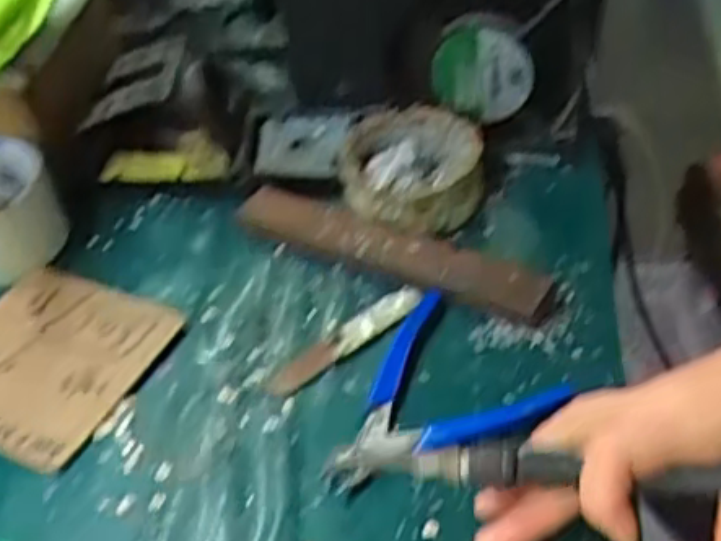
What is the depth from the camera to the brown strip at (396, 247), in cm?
53.2
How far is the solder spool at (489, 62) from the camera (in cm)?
53.9
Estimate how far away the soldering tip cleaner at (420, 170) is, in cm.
55.4
